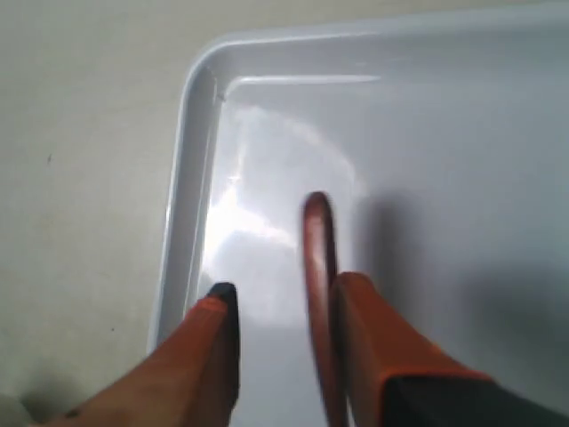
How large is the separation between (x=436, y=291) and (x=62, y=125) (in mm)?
247

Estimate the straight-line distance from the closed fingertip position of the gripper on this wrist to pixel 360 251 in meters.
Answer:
0.049

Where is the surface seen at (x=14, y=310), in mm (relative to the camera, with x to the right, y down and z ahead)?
(-190, 81, 313)

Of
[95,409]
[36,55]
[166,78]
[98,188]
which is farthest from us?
[36,55]

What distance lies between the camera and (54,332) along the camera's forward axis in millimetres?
281

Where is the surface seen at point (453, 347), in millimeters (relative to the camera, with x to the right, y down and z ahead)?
(54, 48, 140)

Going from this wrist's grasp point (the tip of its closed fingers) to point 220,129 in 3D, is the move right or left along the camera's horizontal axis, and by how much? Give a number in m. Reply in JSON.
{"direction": "left", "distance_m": 0.031}

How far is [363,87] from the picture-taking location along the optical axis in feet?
0.525

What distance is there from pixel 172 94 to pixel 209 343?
6.44 inches

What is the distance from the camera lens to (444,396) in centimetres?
6.5

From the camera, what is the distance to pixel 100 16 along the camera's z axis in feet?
0.855

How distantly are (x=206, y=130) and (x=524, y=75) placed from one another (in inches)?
5.16

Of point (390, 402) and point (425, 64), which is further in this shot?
point (425, 64)

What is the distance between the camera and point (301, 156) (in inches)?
6.88

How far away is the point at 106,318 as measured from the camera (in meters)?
0.250

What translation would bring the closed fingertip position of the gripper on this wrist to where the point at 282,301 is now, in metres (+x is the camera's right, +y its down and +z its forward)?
(-0.002, 0.009, 0.059)

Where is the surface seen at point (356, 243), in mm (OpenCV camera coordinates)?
(27, 17, 160)

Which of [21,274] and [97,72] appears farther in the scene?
[21,274]

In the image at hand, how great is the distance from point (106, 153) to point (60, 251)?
7.6 cm

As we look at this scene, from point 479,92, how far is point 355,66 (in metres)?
0.045

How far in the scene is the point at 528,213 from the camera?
0.423 feet

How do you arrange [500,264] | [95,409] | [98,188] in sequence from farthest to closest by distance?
[98,188]
[500,264]
[95,409]

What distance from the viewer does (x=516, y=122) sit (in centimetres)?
13.1

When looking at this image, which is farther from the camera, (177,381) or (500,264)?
(500,264)

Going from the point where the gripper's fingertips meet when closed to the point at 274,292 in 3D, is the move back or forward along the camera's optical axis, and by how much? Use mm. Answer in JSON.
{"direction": "forward", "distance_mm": 61}

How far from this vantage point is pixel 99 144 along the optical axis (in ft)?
0.845

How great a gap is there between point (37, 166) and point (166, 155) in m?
0.131
